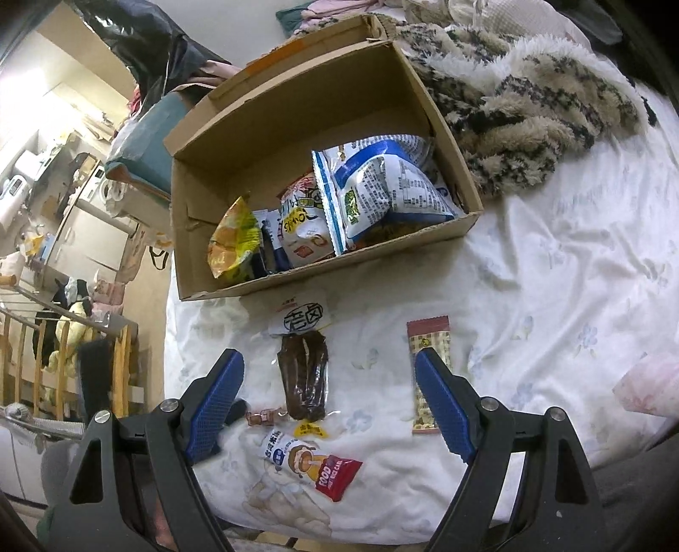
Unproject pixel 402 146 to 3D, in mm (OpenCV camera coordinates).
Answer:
(58, -107, 181)

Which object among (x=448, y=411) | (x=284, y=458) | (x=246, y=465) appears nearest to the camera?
(x=448, y=411)

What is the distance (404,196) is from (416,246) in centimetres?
7.2

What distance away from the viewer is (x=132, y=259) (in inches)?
76.70

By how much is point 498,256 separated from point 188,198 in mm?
339

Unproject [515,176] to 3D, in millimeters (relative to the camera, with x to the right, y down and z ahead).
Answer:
(170, -96, 179)

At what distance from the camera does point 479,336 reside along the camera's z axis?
0.599 ft

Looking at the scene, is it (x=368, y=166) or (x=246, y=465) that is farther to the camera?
(x=246, y=465)

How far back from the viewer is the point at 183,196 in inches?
10.48

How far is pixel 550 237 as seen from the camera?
0.576 feet

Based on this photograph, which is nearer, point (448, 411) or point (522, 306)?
point (448, 411)

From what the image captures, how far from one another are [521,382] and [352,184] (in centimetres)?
20.1

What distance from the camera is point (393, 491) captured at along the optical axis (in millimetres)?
161

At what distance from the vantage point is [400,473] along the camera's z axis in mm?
166

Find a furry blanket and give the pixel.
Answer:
[530,98]

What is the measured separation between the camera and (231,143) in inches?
10.56

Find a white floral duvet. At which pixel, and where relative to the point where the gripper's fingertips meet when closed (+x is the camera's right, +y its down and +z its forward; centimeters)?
[551,263], offset (19.6, -5.3, 3.9)

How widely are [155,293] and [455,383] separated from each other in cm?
177.4

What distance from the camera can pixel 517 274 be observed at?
0.180 m
